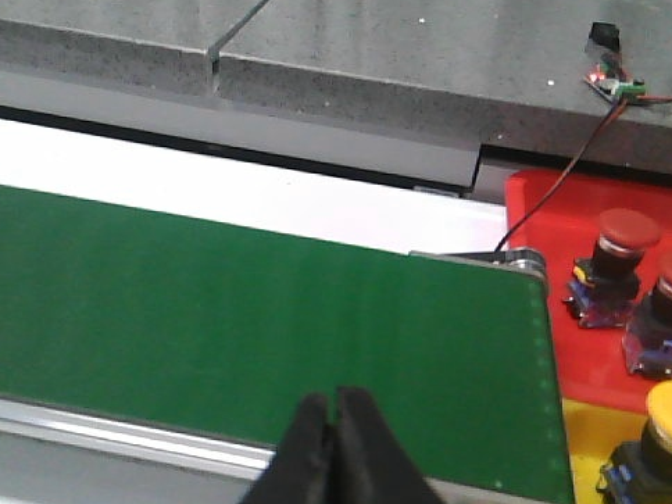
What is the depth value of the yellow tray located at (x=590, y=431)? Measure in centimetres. 36.4 cm
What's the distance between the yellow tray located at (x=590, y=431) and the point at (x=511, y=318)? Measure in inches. 3.0 in
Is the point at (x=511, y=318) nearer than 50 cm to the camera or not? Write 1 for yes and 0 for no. 1
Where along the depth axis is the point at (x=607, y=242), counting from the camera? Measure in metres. 0.421 m
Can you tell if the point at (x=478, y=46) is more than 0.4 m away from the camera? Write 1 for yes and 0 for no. 1
